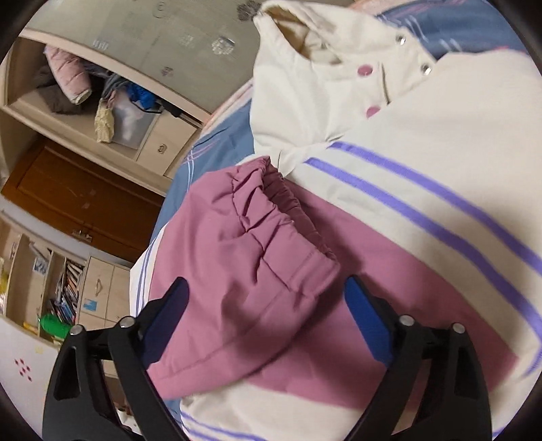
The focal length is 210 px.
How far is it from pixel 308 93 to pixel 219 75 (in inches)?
25.23

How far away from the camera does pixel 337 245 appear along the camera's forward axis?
0.122 meters

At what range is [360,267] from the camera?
0.359 ft

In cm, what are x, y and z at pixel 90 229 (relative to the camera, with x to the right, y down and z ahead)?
(-147.9, 7.2, 127.8)

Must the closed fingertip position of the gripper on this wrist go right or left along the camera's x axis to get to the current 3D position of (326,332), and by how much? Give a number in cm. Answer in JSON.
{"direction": "right", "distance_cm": 3.4}

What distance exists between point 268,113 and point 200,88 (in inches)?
25.63

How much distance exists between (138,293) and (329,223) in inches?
9.29

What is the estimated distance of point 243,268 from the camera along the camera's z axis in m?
0.119

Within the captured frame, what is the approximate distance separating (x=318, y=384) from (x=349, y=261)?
8.3cm

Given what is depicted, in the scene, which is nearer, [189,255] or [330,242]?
[330,242]

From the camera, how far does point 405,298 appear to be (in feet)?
0.274

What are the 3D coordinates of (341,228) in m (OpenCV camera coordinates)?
(0.046, 0.005, 0.125)

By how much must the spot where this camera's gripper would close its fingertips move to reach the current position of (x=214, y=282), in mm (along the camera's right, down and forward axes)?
(-37, 5, 5)

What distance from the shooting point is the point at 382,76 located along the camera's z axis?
12.9 cm

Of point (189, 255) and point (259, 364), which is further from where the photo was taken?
point (189, 255)

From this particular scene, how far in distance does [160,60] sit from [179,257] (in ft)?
2.585

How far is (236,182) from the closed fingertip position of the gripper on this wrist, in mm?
67

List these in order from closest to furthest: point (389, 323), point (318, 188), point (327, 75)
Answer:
point (389, 323)
point (318, 188)
point (327, 75)

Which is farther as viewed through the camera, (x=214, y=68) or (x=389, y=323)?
(x=214, y=68)

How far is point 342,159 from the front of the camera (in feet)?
0.450

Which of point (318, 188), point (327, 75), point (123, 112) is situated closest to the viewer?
point (318, 188)

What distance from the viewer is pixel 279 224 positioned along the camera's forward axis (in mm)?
113

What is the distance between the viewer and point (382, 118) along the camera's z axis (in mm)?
123

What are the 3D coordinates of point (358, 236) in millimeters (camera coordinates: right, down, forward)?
(54, 9, 117)

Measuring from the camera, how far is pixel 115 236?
56.50 inches

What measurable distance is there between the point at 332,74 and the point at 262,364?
0.254 m

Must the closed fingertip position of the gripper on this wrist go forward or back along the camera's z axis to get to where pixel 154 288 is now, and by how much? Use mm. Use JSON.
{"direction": "forward", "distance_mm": 57}
